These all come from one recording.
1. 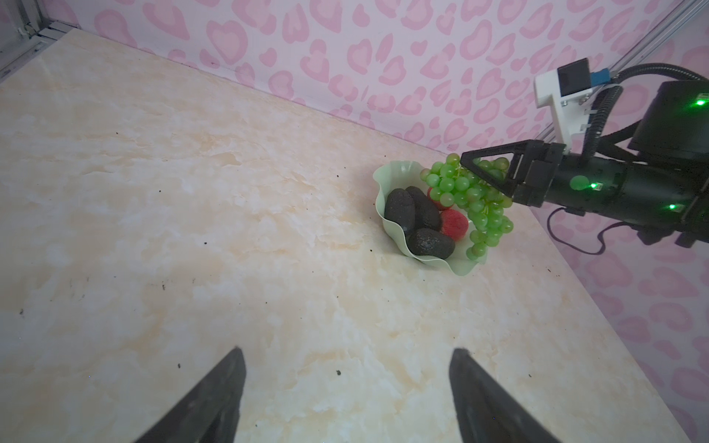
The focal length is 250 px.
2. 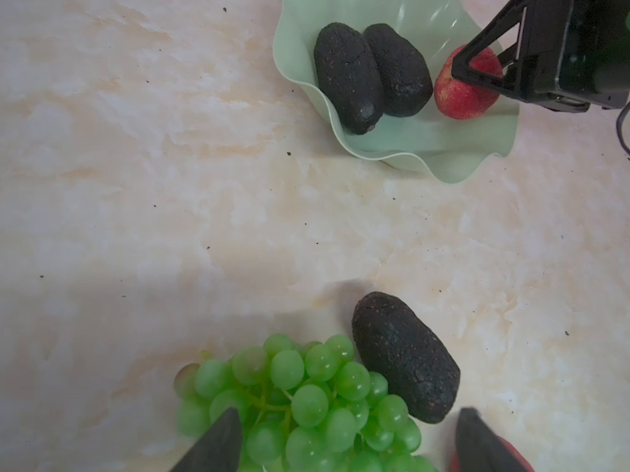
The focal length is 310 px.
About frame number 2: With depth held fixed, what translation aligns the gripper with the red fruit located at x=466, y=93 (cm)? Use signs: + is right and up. [+11.0, +8.0]
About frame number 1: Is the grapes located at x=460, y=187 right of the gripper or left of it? right
